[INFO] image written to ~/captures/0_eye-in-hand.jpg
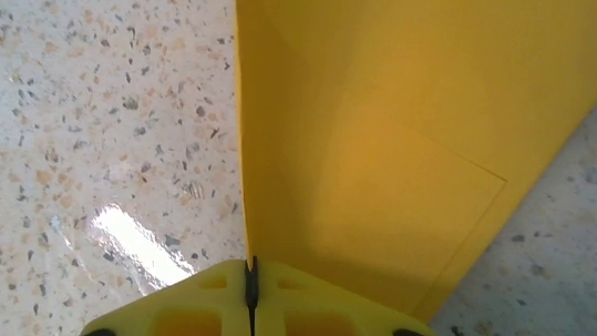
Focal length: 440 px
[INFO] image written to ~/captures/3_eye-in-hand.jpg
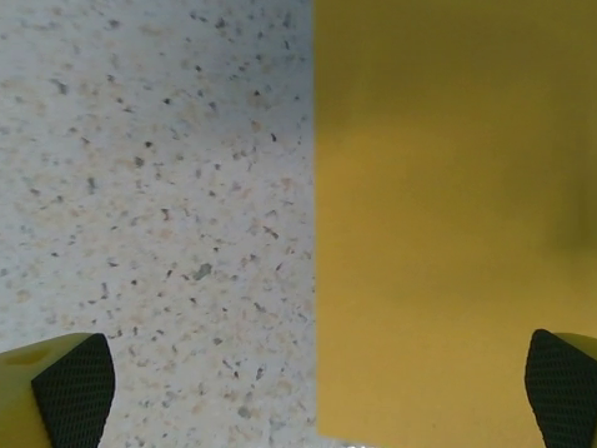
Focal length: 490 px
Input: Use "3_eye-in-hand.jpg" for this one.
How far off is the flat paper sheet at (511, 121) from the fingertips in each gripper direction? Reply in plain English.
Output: It needs 4.5 centimeters to the right, 3.3 centimeters up and 4.0 centimeters forward.
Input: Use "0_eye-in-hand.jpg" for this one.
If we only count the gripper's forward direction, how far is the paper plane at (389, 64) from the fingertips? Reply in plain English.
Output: 2.2 centimeters more.
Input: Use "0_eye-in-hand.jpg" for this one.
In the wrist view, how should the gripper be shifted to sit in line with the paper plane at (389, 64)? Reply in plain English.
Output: About 3.0 centimeters to the right and 4.2 centimeters up.
